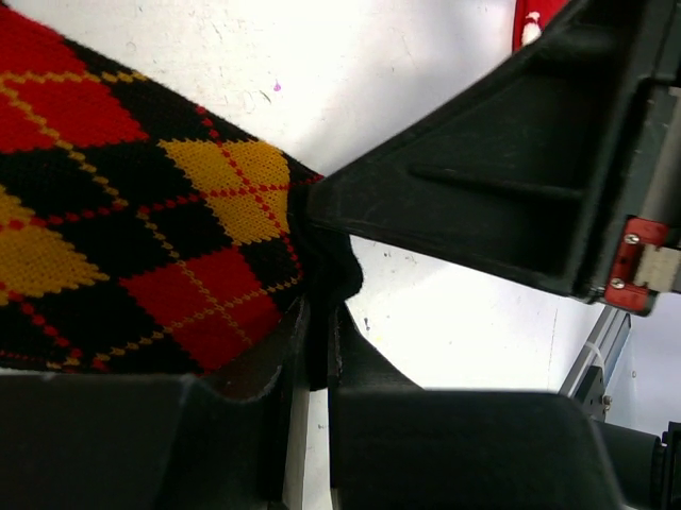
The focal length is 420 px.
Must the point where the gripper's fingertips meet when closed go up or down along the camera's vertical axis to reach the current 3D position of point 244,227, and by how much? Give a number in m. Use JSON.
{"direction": "up", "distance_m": 0.027}

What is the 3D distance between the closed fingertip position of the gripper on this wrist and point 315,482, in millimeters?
74

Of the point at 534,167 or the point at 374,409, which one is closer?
the point at 374,409

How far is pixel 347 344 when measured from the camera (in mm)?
99

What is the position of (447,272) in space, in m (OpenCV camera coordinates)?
(0.061, 0.008, 0.234)

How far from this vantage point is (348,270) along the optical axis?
0.15 m

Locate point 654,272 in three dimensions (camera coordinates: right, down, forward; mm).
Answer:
(68, 3, 89)

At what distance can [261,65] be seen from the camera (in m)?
0.14

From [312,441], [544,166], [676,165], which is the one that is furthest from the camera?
[312,441]

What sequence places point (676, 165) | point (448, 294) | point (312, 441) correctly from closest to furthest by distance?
point (676, 165) < point (312, 441) < point (448, 294)

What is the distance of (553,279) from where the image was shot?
10.2cm

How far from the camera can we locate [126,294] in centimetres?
10.4

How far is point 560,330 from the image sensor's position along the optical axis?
1.225 feet

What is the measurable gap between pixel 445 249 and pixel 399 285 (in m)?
0.09

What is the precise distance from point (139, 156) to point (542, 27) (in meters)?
0.30

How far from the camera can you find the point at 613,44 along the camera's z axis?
10.1cm

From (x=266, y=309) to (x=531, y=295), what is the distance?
10.12 inches

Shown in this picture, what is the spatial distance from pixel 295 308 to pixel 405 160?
56mm

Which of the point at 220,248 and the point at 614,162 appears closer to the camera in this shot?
the point at 614,162

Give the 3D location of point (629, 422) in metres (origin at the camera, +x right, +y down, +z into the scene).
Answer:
(0.451, 0.256, 0.638)

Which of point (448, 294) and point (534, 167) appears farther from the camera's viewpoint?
point (448, 294)

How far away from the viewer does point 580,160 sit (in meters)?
0.11

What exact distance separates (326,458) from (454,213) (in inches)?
4.46

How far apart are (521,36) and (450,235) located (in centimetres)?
24.2

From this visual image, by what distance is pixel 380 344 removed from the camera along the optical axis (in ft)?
0.63

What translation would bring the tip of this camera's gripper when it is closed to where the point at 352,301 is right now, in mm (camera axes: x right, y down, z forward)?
(12, 1, 30)

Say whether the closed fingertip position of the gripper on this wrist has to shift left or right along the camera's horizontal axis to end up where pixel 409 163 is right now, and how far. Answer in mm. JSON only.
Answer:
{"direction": "right", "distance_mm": 27}
